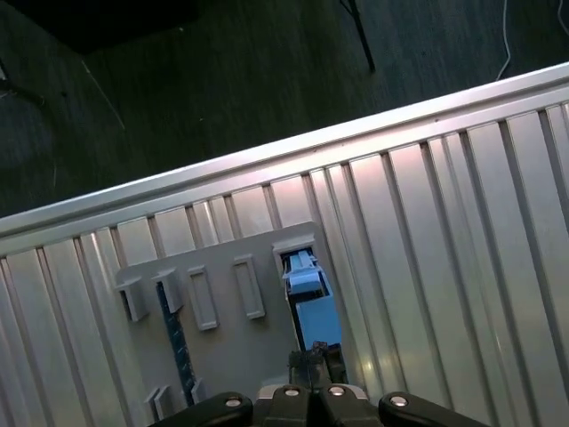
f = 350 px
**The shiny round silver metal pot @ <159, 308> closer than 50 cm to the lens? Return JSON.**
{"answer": null}

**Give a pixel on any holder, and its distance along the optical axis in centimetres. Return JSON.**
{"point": [223, 338], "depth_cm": 34}

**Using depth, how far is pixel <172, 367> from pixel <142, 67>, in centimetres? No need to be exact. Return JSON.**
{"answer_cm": 111}

